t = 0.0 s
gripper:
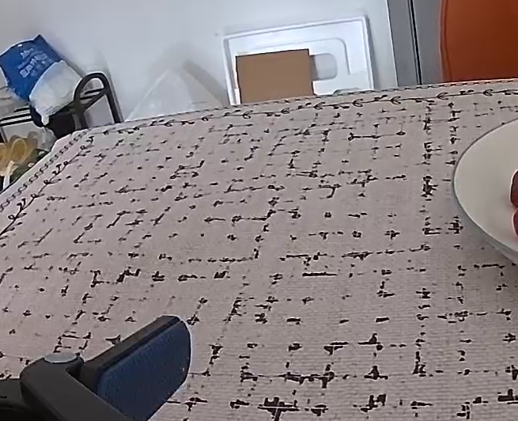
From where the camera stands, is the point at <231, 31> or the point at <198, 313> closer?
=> point at <198, 313>
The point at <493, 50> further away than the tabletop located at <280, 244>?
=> Yes
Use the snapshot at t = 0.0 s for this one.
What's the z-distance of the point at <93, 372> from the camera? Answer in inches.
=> 3.8
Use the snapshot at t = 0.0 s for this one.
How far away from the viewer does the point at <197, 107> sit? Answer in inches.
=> 70.3
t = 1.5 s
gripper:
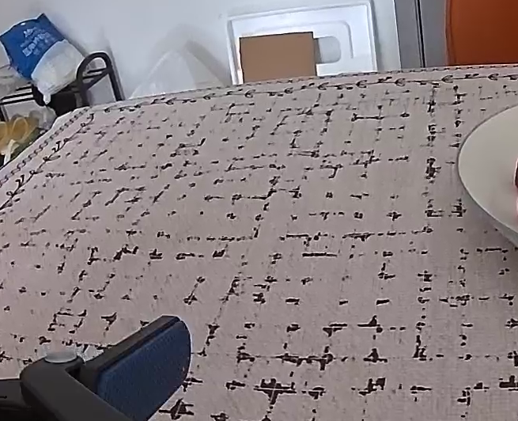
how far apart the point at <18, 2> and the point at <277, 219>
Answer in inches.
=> 80.2
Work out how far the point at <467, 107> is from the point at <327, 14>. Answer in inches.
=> 53.9
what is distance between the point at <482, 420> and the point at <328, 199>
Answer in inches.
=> 7.9
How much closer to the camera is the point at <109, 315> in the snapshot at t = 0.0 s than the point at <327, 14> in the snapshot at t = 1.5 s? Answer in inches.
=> 53.7
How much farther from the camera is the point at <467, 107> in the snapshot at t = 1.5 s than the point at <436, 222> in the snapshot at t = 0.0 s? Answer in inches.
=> 3.7
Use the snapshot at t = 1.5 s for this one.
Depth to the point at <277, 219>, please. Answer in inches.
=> 15.3
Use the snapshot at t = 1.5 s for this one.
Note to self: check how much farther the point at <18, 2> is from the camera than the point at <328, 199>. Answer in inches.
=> 64.0
